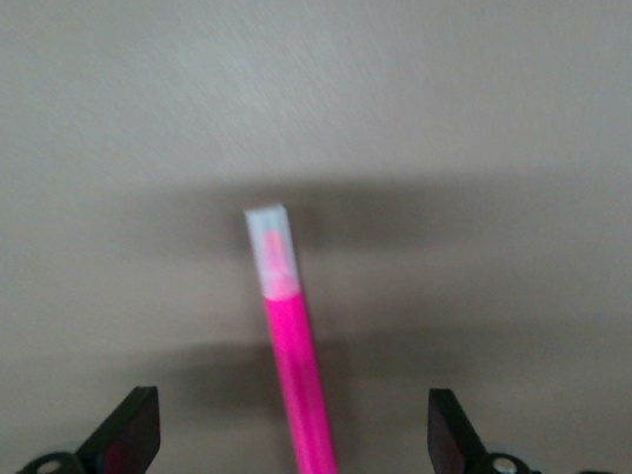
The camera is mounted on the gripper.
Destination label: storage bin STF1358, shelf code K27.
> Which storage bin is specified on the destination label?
The specified storage bin is STF1358.
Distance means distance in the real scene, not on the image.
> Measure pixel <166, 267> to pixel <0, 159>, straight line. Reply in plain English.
The distance is about 7.7 cm.
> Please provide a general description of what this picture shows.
The picture shows a blurry, bright pink marker-like object with a translucent cap against a plain greyish surface, with two dark gripper fingers at the lower edge.
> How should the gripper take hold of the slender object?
Gently, around its barrel.
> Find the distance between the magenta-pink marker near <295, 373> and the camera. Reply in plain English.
19.0 cm or so.
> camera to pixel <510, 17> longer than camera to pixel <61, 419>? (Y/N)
N
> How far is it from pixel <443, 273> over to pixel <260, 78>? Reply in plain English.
Around 10.8 cm.
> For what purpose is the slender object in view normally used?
It appears to be a marker or pen, which is normally used for writing or drawing.
